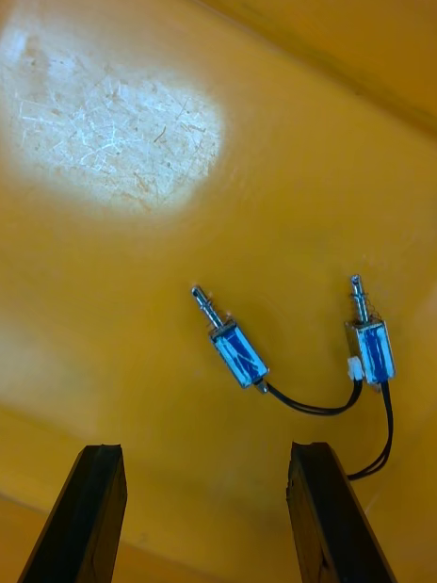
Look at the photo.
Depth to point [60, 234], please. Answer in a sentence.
In this image, the depth of point [60, 234] is roughly 6.8 inches.
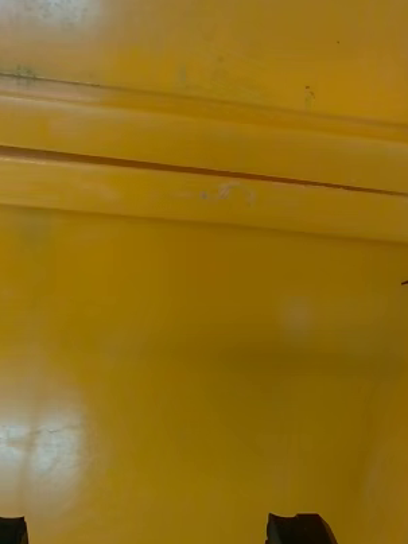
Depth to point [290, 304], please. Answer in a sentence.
In this image, the depth of point [290, 304] is roughly 10.0 inches.
